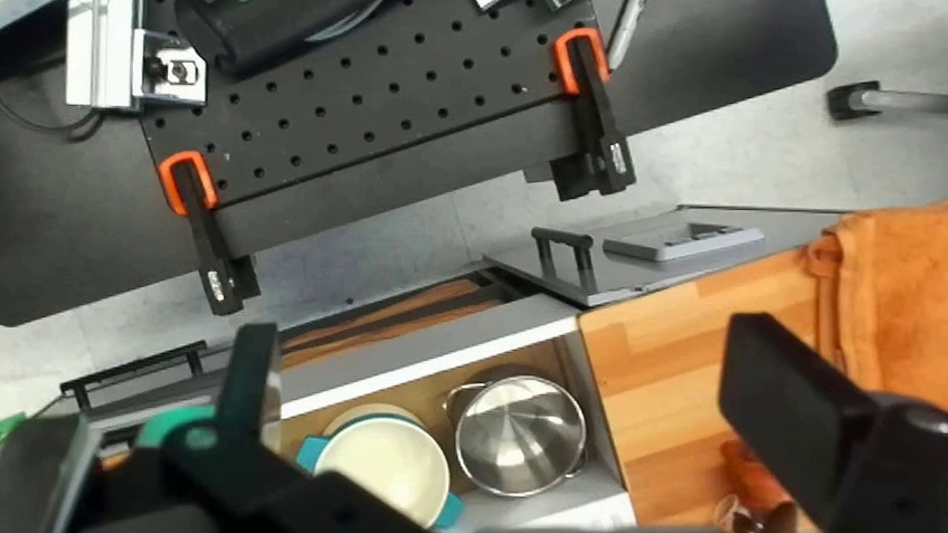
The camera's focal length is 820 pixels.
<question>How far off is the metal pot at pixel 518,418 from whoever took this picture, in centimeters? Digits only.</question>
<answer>78.5</answer>
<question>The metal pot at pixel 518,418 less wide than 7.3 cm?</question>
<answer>no</answer>
